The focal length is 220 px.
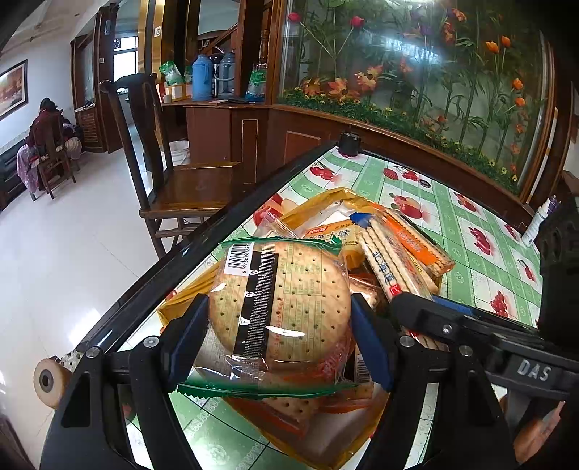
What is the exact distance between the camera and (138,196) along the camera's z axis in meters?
0.69

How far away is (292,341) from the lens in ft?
0.31

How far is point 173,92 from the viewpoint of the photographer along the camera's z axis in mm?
1325

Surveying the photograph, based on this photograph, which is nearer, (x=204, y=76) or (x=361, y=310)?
(x=361, y=310)

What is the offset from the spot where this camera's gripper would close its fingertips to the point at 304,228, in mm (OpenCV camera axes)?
(33, -45, 150)

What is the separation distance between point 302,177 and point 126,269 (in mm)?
1189

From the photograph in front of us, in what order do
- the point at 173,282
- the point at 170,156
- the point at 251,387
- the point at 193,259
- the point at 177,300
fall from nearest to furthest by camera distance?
the point at 251,387 → the point at 177,300 → the point at 173,282 → the point at 193,259 → the point at 170,156

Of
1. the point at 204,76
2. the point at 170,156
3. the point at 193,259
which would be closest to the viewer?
the point at 193,259

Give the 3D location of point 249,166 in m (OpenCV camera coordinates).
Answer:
(-0.196, -0.489, 1.481)

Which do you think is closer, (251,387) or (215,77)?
(251,387)

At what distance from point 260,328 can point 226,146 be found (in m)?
1.45

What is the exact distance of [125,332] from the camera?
166mm

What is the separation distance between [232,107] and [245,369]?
55.50 inches

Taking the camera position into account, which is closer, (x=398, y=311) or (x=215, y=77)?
(x=398, y=311)

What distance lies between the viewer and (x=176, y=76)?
1.29m

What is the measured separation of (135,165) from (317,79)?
109.2cm

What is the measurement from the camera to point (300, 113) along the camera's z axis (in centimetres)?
118.4

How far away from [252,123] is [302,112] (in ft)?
1.10

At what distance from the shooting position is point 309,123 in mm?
1197

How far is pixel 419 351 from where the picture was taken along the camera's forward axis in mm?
63

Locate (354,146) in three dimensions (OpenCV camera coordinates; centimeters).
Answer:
(20.8, -24.8, 54.6)

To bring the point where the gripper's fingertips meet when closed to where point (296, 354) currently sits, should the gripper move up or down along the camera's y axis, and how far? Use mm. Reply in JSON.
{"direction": "down", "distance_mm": 20}

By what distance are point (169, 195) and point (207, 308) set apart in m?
0.85

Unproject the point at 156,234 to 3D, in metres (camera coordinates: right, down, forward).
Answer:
(-0.503, -0.011, 0.826)

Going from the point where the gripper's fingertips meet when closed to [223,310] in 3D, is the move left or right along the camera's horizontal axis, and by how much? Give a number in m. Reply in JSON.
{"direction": "left", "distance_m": 0.027}

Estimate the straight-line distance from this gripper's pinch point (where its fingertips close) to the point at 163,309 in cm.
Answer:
9.8

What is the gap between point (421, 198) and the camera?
0.43 meters
